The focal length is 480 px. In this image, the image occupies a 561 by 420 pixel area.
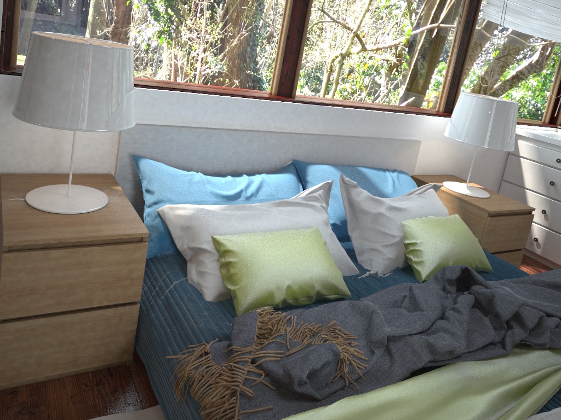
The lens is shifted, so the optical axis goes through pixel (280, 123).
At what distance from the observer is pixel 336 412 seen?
3.75ft

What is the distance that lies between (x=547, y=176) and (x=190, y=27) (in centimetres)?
267

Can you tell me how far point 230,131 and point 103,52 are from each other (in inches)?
35.6

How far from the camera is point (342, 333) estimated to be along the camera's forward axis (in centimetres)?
146

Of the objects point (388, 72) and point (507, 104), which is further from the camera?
point (388, 72)

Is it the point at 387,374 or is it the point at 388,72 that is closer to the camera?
the point at 387,374

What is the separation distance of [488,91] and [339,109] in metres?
1.49

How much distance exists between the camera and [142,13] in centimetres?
217

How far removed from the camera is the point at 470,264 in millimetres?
2191

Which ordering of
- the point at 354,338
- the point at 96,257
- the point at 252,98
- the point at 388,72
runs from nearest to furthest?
the point at 354,338 < the point at 96,257 < the point at 252,98 < the point at 388,72

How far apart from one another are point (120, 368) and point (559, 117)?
3.82 m

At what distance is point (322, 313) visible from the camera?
1539 millimetres

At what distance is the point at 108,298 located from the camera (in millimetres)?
1585

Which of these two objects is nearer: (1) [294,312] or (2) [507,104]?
(1) [294,312]

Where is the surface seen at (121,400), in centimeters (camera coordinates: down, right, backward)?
(90, -51, -154)

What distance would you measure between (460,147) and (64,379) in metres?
2.71

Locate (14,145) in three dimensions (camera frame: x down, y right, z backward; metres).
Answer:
(0.09, -1.06, -1.91)

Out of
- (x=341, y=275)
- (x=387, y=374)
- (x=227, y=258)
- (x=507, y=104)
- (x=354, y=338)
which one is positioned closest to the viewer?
(x=387, y=374)

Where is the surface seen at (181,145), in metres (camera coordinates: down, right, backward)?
(0.10, -0.46, -2.23)

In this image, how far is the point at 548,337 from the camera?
5.12 ft

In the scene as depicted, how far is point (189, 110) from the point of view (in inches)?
88.6

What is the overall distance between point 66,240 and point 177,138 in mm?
818

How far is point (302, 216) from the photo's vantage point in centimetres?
201
